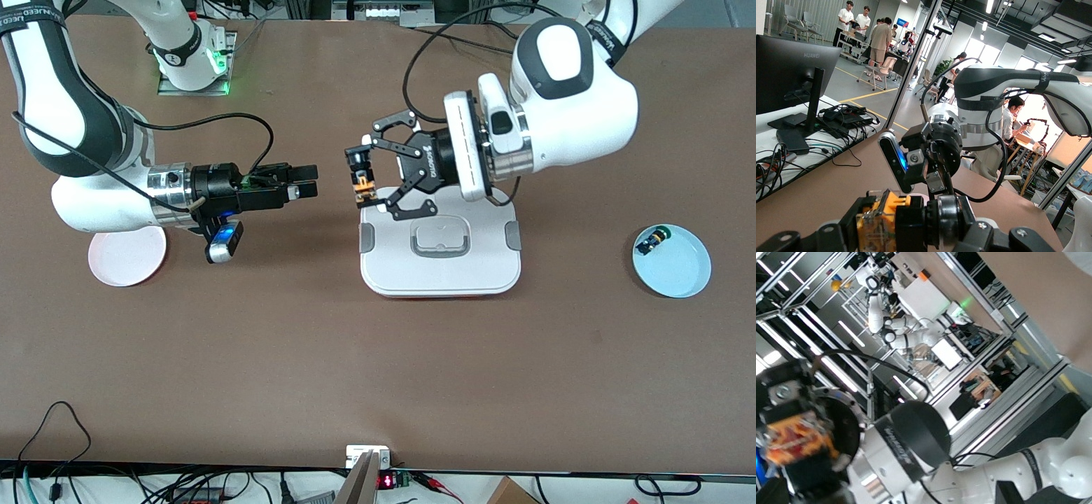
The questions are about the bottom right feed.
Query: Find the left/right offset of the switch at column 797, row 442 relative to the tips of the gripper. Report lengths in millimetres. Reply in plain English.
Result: The horizontal offset in the image from the tool tip to the switch at column 797, row 442 is 94 mm to the left.
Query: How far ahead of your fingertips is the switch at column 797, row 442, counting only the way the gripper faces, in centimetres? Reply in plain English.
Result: Measured along the approach axis, the fingertips are short of the switch at column 797, row 442 by 14.3 cm.
